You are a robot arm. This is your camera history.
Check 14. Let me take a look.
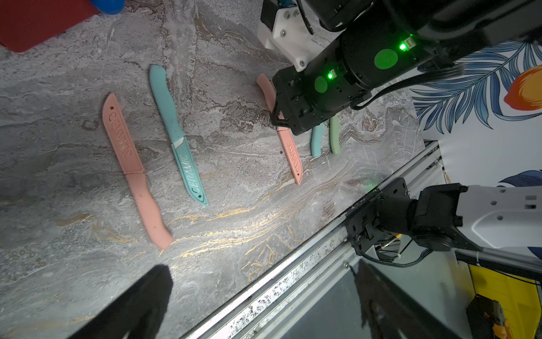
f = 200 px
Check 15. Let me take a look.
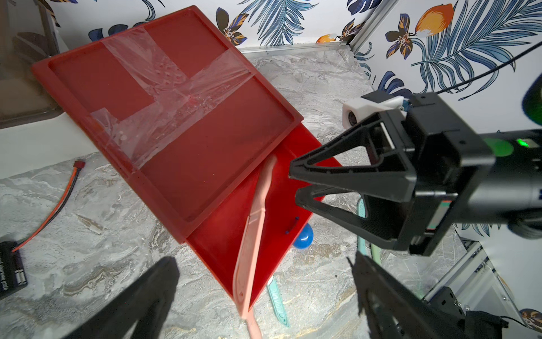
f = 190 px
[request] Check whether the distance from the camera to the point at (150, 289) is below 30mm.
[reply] no
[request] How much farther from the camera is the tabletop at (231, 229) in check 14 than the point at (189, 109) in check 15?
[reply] 71mm
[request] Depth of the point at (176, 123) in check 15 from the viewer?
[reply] 192mm
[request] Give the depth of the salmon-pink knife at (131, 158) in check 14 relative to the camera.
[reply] 217mm
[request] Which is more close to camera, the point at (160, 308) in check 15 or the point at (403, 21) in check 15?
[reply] the point at (160, 308) in check 15
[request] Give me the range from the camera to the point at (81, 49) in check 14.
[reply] 201mm
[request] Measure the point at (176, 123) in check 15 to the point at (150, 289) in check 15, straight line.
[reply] 150mm
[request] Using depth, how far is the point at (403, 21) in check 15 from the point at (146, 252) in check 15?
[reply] 884mm
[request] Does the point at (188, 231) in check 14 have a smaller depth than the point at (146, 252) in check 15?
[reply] yes
